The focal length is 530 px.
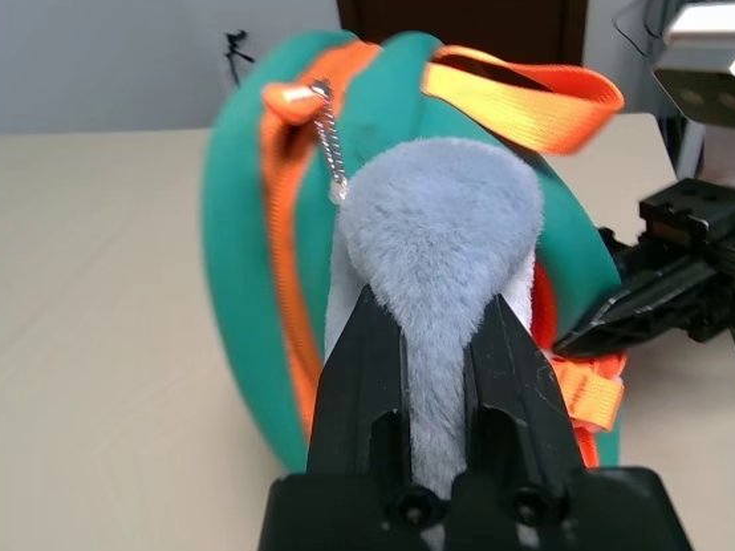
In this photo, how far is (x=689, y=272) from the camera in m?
0.22

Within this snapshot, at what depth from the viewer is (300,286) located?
190 millimetres

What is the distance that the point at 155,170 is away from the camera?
28.16 inches

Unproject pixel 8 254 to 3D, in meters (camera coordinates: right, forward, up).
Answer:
(-0.389, 0.582, 0.023)

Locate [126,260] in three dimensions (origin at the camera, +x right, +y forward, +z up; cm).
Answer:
(-24.5, 54.4, 1.5)

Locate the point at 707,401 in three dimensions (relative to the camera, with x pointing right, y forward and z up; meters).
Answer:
(0.222, 0.333, -0.082)

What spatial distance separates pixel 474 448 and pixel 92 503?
13.13 inches

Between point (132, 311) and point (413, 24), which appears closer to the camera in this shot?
point (132, 311)

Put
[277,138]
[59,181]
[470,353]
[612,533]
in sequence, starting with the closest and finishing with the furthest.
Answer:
[612,533] < [470,353] < [277,138] < [59,181]

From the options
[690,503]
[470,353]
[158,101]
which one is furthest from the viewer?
[158,101]

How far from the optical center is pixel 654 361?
1.191 feet

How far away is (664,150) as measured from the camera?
1.955 ft

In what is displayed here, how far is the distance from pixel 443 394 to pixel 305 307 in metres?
0.10

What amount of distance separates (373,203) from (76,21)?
2.01m

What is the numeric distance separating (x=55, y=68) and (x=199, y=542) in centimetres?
178.0

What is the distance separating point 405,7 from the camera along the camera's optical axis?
2183 mm

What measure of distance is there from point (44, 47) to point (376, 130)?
6.037 feet

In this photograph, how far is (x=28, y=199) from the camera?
0.69 meters

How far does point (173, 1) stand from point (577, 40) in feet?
5.55

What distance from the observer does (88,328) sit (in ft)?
1.54

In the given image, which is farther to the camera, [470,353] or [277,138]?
[277,138]

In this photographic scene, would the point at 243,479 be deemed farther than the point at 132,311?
No

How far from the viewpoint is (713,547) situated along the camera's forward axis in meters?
0.27
